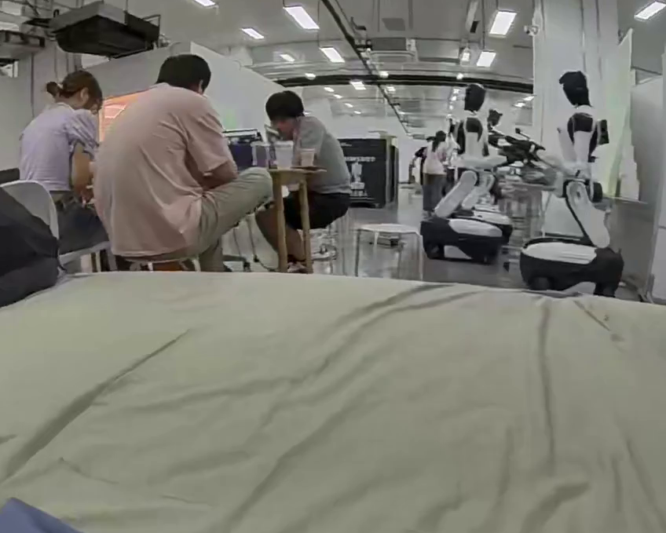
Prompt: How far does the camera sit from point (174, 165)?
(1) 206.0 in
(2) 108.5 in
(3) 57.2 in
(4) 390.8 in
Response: (3)

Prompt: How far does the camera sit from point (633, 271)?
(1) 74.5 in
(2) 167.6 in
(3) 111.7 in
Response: (3)

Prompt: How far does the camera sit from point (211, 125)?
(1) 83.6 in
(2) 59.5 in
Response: (2)

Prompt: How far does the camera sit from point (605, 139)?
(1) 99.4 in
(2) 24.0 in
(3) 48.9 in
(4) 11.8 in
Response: (1)

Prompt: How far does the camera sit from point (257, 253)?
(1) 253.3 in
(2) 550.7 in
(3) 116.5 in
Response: (3)

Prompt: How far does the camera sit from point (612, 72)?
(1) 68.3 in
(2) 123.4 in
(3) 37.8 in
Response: (2)

